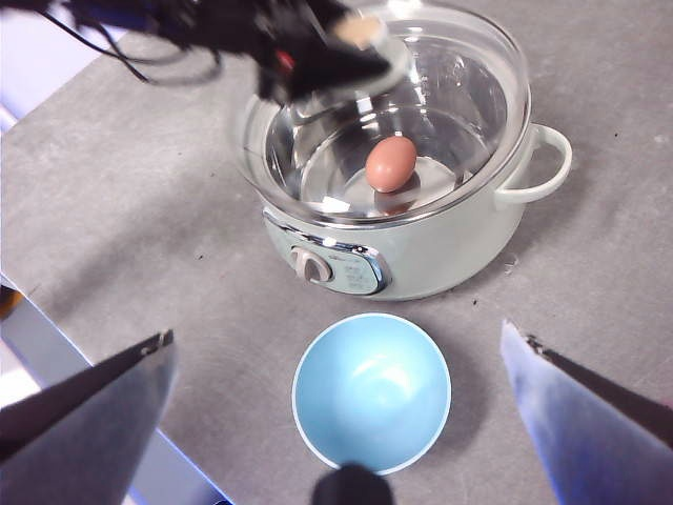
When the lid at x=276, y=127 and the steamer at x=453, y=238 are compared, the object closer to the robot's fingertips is the steamer.
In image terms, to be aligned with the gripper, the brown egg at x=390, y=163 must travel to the left.
